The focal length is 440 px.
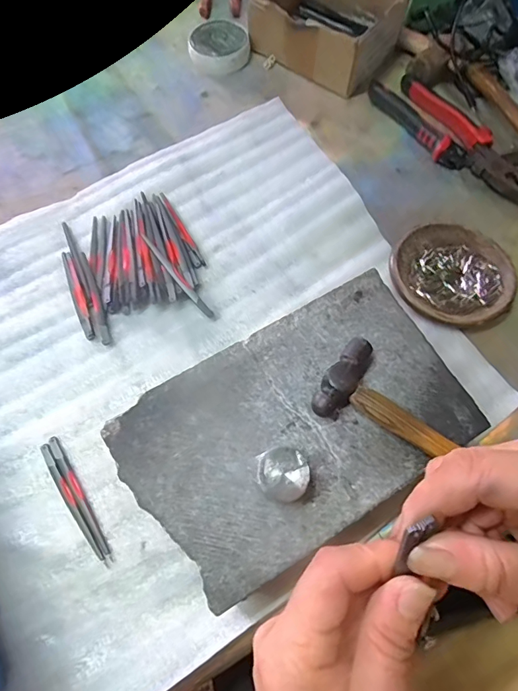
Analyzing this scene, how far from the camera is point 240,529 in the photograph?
28.9 centimetres

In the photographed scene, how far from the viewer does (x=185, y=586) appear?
1.066 ft

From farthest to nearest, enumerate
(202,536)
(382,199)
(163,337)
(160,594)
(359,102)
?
1. (359,102)
2. (382,199)
3. (163,337)
4. (160,594)
5. (202,536)

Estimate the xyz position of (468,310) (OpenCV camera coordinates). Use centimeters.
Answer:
(19.3, -3.2, 40.7)

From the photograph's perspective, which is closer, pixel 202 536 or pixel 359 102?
pixel 202 536

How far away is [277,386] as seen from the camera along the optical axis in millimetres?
326

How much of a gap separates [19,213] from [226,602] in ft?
1.40

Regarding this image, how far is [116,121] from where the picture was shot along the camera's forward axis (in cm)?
52.4

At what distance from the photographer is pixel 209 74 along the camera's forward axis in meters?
0.55

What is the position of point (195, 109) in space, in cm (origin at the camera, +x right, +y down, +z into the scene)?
(-7.8, -28.7, 53.6)

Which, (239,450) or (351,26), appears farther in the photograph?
(351,26)

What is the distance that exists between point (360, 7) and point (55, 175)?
0.44 metres

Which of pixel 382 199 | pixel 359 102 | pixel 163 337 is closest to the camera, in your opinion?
pixel 163 337

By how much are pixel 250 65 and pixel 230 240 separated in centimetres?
28.4

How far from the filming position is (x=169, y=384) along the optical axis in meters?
0.33

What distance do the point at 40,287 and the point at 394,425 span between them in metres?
0.35

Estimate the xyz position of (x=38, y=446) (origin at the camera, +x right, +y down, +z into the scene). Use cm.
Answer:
(-18.2, 8.4, 36.3)

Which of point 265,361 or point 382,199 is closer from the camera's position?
point 265,361

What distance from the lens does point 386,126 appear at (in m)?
0.52

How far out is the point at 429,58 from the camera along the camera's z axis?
0.52m

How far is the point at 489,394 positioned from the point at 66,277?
16.00 inches

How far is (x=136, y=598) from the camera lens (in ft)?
1.06

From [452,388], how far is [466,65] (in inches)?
18.24
